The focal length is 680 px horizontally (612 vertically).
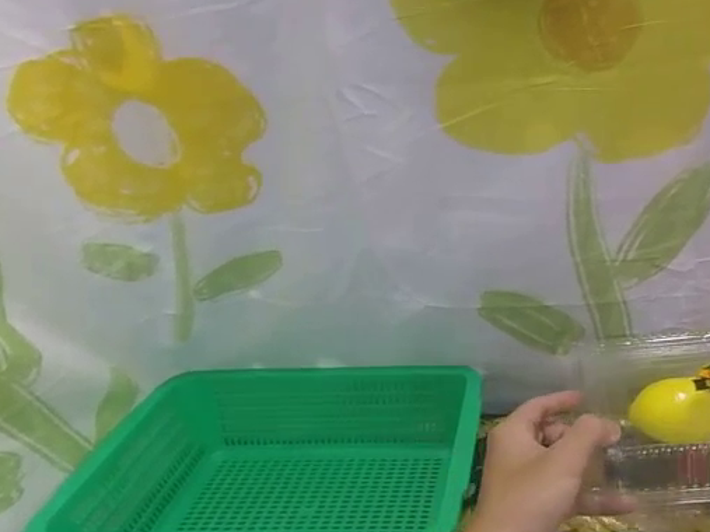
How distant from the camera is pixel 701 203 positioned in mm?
558

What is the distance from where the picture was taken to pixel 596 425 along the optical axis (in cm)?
39.3

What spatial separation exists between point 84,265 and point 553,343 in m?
0.436

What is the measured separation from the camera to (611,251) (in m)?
0.594

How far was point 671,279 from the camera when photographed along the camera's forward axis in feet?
1.982

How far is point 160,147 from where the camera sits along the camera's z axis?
0.616m

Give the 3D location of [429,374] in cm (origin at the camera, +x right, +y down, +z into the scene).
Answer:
(8.0, 13.0, 73.2)

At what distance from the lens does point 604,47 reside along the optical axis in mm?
496

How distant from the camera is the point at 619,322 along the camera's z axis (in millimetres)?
645

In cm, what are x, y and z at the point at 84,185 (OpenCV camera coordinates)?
(-21.1, -7.0, 63.1)

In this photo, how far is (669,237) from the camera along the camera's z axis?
57.9cm

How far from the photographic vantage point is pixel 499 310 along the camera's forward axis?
66.5cm

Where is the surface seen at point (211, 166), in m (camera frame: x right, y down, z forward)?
(-0.115, -0.092, 0.628)
